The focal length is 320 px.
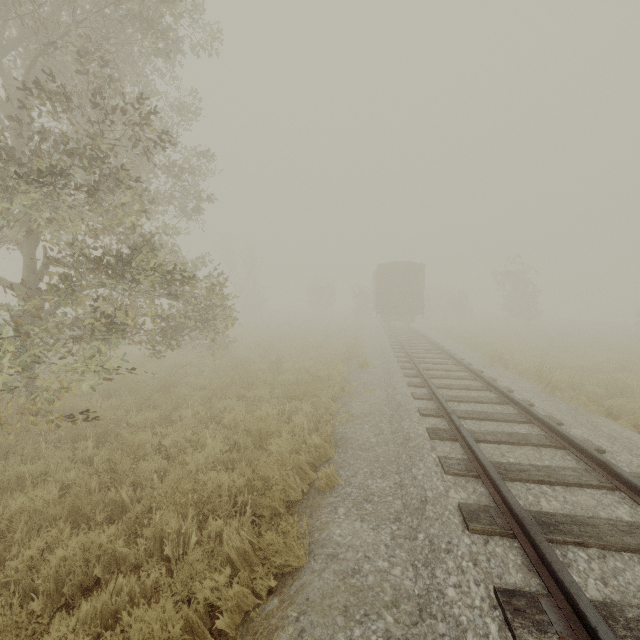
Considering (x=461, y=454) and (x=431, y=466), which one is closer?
(x=431, y=466)

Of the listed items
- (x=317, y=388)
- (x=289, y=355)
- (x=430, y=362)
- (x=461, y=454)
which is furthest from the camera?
(x=289, y=355)

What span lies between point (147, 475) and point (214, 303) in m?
4.91

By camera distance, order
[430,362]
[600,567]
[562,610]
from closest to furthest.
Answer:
[562,610] → [600,567] → [430,362]

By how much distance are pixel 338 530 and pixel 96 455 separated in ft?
15.5

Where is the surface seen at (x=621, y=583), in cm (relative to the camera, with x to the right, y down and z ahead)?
(242, 211, 257)

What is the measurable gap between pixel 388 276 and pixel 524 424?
61.2 ft

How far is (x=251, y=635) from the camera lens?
262 centimetres

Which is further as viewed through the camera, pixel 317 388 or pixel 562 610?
pixel 317 388

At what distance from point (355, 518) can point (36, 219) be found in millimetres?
6268

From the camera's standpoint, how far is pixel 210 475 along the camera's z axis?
4168 mm

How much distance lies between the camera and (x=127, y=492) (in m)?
4.25

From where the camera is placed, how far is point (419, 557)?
9.66ft

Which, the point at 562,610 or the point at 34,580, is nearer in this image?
the point at 562,610

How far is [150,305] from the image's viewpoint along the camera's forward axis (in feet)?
17.9

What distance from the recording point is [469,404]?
22.7 feet

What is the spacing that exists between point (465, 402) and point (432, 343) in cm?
878

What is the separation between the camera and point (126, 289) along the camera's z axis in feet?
16.2

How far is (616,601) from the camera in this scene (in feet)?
7.93

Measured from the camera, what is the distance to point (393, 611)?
2.47 m

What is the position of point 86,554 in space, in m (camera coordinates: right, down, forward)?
(-2.34, 2.35, 3.21)
